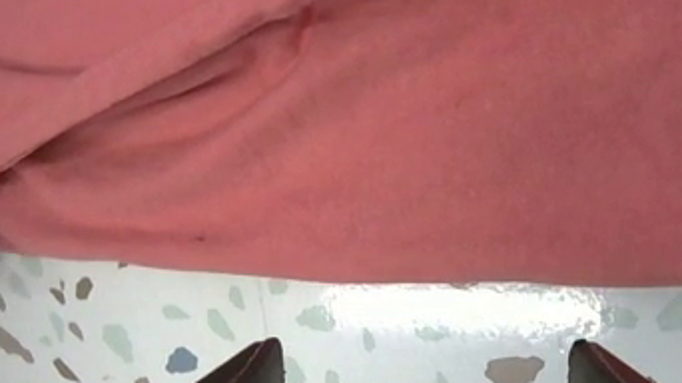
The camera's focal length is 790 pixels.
### Say how far the tool tip is from the red cloth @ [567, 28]. (in mm)
118 mm

